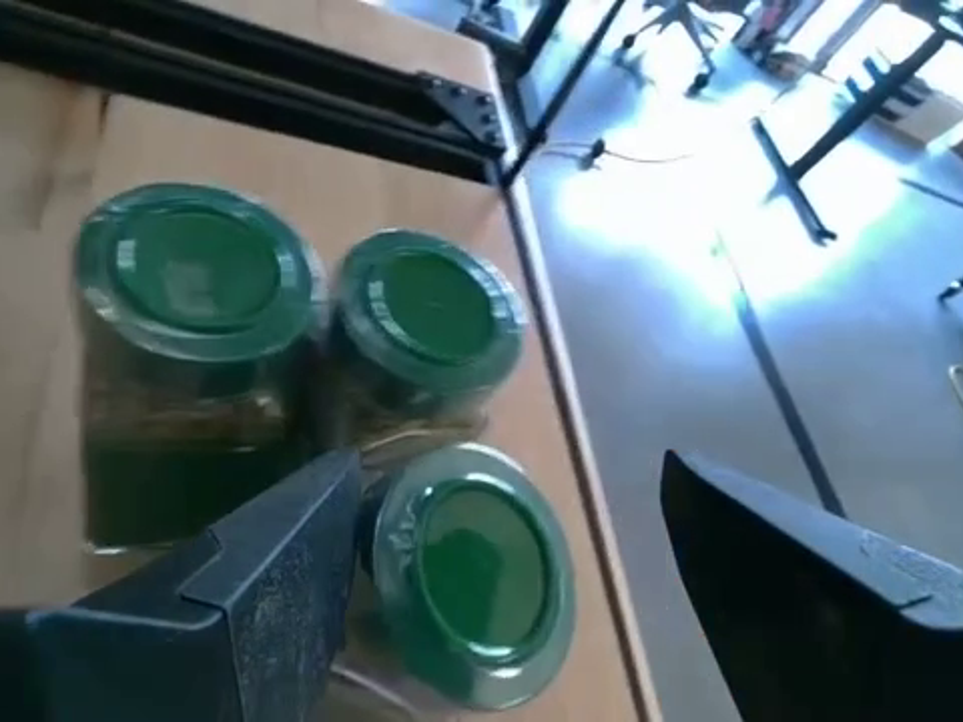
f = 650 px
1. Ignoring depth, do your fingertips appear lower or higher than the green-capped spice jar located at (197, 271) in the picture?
lower
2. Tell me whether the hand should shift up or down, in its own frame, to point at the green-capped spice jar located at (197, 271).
up
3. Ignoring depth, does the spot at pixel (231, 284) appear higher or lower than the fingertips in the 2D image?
higher
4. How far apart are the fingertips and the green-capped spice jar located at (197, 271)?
0.070m
